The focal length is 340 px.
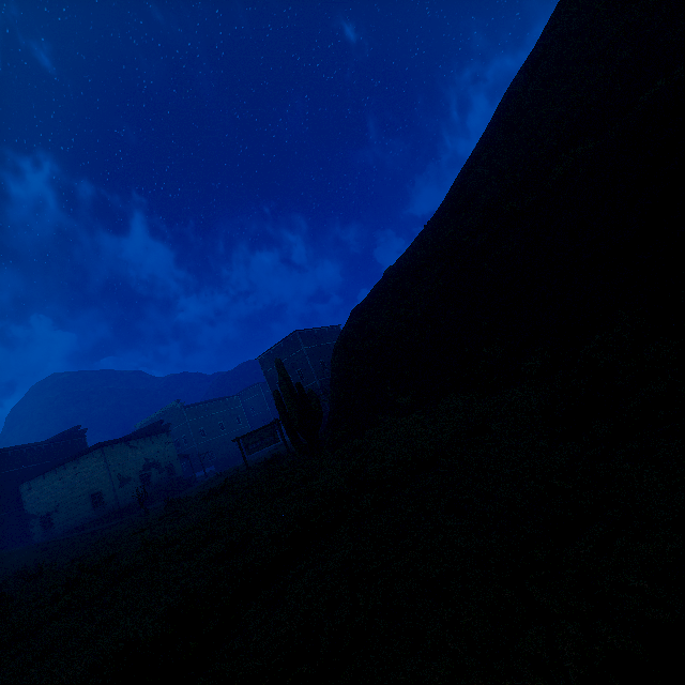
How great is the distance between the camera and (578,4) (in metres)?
11.2

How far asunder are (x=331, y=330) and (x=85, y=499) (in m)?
30.7

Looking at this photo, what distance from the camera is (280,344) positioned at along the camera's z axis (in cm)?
4078

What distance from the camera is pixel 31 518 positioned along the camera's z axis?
3384 centimetres

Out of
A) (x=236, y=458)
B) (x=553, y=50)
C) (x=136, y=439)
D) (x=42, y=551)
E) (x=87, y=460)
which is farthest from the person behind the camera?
(x=236, y=458)

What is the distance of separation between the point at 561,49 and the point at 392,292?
10.0 m

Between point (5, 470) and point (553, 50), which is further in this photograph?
point (5, 470)

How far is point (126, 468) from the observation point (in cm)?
3503

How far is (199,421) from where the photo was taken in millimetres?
56594

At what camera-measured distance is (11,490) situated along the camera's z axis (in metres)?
34.9

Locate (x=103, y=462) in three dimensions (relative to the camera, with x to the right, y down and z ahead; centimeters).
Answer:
(-2316, 1166, 3316)

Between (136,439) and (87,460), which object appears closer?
(87,460)

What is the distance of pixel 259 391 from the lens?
78.2 metres

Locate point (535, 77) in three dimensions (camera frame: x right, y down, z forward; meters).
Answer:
(7.10, -9.74, 12.59)

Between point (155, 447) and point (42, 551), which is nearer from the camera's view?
point (42, 551)

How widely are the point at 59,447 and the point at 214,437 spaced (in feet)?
68.4

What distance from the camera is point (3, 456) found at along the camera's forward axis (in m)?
35.6

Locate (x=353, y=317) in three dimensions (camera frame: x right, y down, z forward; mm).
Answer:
(556, -1244, 16938)

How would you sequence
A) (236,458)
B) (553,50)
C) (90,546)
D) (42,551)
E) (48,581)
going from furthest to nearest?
(236,458) > (42,551) > (90,546) > (553,50) > (48,581)

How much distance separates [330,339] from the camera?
42.8 metres

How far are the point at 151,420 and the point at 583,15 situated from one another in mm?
67426

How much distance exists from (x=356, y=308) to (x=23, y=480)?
4266 cm

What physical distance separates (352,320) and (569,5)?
13644mm
